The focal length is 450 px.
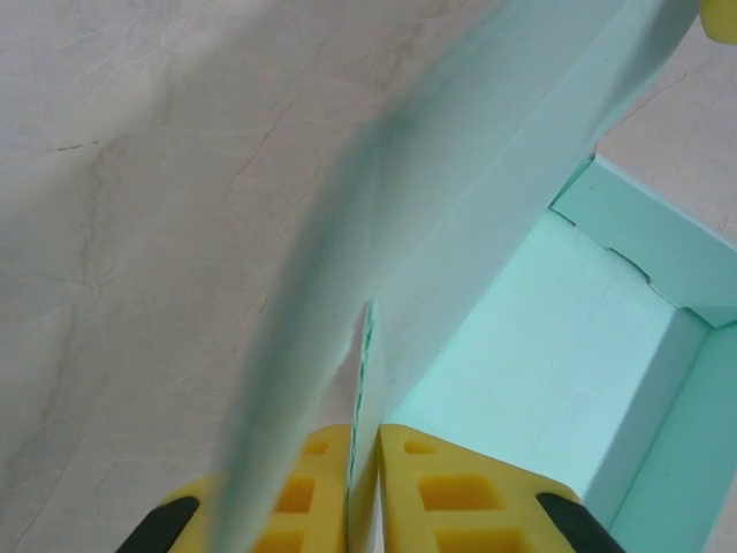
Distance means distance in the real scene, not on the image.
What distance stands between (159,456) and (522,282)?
176 mm

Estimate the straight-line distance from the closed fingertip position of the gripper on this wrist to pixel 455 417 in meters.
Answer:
0.11

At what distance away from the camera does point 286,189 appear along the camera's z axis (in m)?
0.22

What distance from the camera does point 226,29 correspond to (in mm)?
238

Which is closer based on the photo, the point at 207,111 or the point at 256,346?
the point at 256,346

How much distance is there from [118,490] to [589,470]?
0.19 m

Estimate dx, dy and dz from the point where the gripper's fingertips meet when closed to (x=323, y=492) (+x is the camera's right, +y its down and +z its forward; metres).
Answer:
(-0.006, -0.004, -0.028)

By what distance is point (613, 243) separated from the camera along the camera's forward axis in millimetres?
228

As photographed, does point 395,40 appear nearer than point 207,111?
No

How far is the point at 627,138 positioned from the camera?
0.853ft

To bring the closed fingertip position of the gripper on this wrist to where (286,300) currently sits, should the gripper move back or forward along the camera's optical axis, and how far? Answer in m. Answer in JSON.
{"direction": "forward", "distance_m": 0.107}

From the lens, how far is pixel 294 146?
0.732ft

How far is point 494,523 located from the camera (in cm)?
5.8

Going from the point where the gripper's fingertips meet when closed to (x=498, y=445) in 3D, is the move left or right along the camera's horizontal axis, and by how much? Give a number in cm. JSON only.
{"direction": "right", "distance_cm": 5.8}

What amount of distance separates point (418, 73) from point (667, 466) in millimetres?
226

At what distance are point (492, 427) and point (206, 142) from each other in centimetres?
18.6

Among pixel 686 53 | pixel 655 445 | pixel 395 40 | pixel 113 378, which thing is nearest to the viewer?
pixel 113 378

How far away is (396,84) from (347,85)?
2.7cm

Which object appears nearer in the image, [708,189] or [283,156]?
[283,156]

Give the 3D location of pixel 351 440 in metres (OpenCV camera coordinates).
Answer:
(-0.002, 0.028, 0.079)

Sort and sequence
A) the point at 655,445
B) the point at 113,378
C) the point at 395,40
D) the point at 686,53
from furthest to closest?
the point at 686,53 → the point at 395,40 → the point at 655,445 → the point at 113,378

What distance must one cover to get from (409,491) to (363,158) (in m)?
0.19

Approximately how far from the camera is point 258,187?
0.702ft

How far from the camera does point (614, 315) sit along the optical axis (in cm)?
22.2

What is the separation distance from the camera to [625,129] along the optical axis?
26.2cm

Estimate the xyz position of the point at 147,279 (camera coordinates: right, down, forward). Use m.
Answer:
(-0.092, 0.001, 0.193)

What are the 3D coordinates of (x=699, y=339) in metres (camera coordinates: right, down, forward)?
(0.170, 0.031, 0.225)
